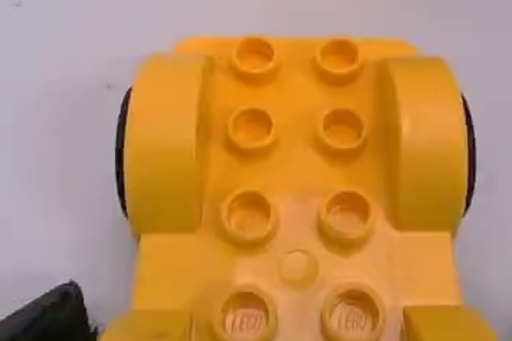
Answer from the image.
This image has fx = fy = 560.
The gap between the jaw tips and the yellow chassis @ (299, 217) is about 0.7 inches.
